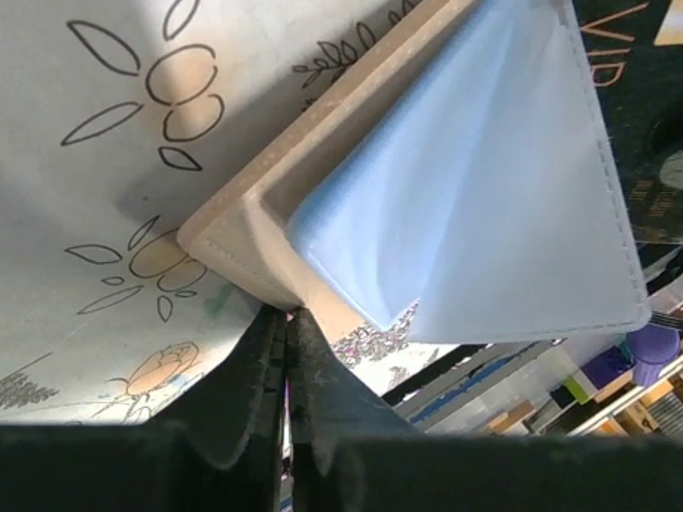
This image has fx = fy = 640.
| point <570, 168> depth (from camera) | 10.8 cm. |
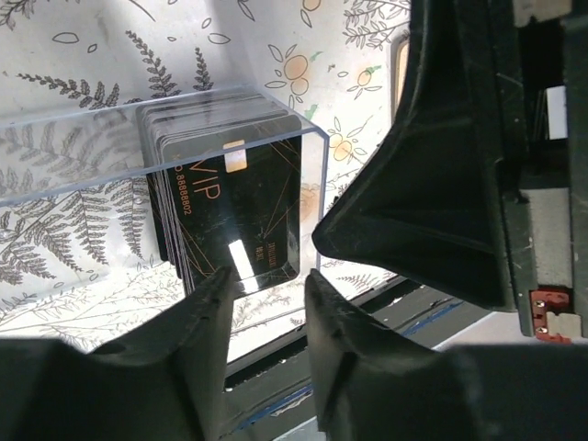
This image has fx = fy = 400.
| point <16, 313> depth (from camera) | 19.3 cm. |
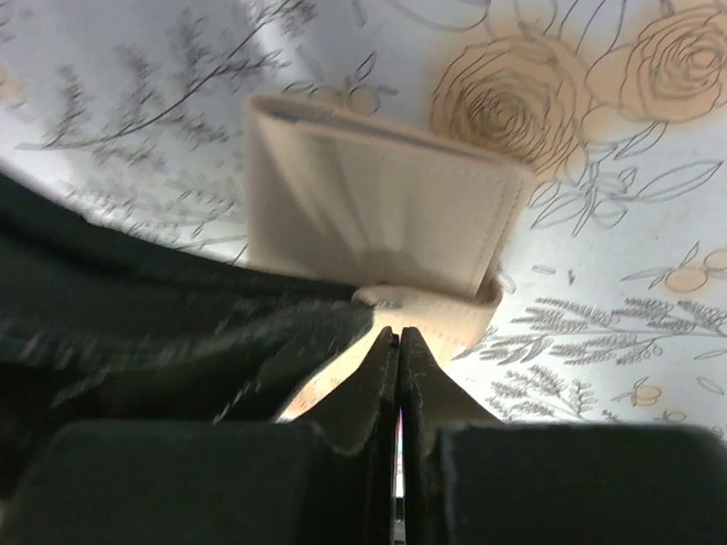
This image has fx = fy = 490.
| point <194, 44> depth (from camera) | 13.3 cm. |
